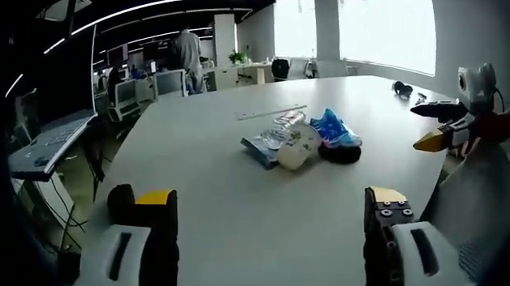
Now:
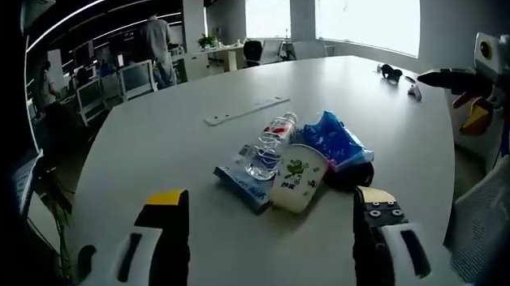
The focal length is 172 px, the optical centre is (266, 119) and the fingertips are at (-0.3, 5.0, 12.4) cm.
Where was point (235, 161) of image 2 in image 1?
[257, 138]
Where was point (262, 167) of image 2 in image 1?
[275, 140]
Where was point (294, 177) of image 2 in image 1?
[293, 140]
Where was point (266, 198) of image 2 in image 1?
[275, 159]
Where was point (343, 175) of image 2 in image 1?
[335, 151]
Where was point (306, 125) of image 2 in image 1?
[312, 119]
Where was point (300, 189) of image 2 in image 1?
[297, 147]
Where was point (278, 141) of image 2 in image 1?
[288, 123]
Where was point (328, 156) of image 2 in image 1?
[324, 138]
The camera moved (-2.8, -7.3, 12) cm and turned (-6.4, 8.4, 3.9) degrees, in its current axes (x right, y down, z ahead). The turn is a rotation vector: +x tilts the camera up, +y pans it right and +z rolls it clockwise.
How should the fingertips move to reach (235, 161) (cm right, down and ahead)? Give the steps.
Same point in image 1: (257, 138)
Lens distortion: small
With the camera's turn undone = (257, 138) rotated by (6.4, -8.4, -3.9) degrees = (232, 120)
Disparity in y = 120 - 161 = -41 px
Pixels from centre = 120 - 119 = 1 px
Depth = (focal length × move down - pixels from centre × move ahead) / disparity = (172 × (-7.3) - 1 × 12) / (-41) = (-1255.6 - 12) / (-41) = -1267.6 / (-41) = 30.9 cm
Right of the camera ≈ -5.6 cm
Down from the camera ≈ 7.8 cm
From the fingertips = (right, down, depth) - fingertips = (-5.6, 7.8, 30.9) - (-0.3, 5.0, 12.4) = (-5.3, 2.8, 18.5) cm
Between the fingers? no
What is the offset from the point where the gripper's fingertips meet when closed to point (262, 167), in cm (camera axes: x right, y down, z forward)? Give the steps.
Same point in image 1: (275, 140)
Lens distortion: small
With the camera's turn undone = (275, 140) rotated by (6.4, -8.4, -3.9) degrees = (250, 121)
Disparity in y = 121 - 167 = -46 px
Pixels from centre = 121 - 119 = 2 px
Depth = (focal length × move down - pixels from centre × move ahead) / disparity = (172 × (-7.3) - 2 × 12) / (-46) = (-1255.6 - 24) / (-46) = -1279.6 / (-46) = 27.8 cm
Right of the camera = (x - centre x) × depth / focal length = (262 - 266) × 27.8 / 172 = -0.6 cm
Down from the camera = (y - centre y) × depth / focal length = (167 - 119) × 27.8 / 172 = 7.8 cm
From the fingertips = (right, down, depth) - fingertips = (-0.6, 7.8, 27.8) - (-0.3, 5.0, 12.4) = (-0.3, 2.8, 15.4) cm
Between the fingers? no
